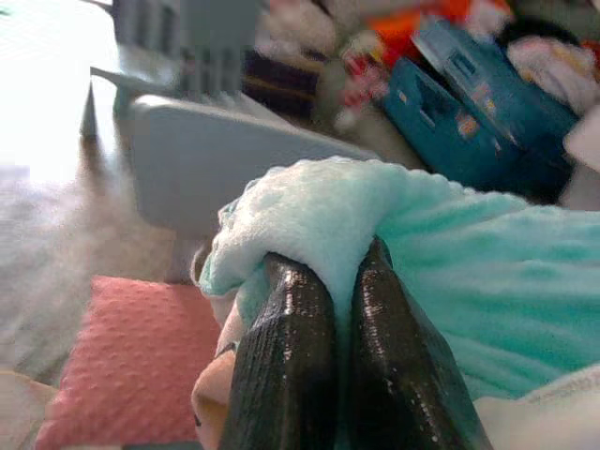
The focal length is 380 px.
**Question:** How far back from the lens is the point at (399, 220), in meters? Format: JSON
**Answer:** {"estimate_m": 0.117}

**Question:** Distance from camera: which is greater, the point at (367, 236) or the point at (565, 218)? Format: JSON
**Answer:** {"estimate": "point at (565, 218)"}

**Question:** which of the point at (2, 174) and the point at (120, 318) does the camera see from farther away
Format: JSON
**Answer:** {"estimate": "point at (2, 174)"}

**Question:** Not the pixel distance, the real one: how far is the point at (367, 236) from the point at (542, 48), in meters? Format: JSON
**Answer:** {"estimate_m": 1.082}

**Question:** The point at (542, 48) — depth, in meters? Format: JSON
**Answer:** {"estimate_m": 0.907}

